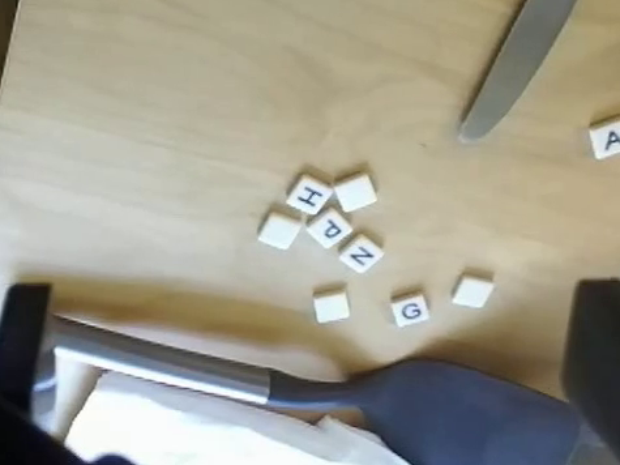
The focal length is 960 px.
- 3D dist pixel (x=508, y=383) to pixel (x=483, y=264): 2.9 in
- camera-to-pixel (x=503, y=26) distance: 18.9 in
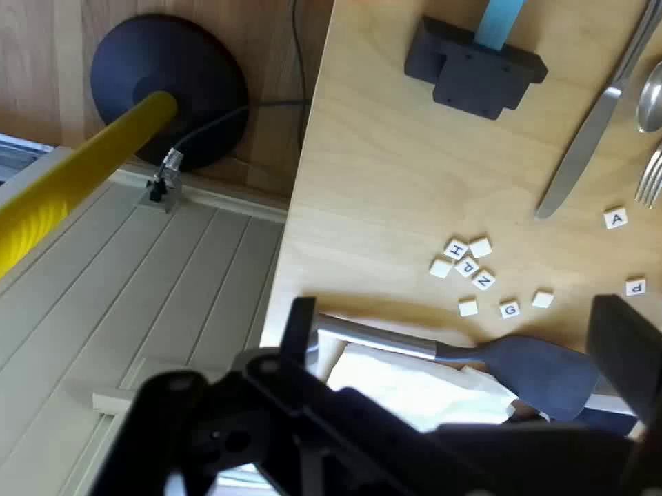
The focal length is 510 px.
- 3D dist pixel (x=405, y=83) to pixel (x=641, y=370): 13.4 in
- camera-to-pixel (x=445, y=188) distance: 18.6 in
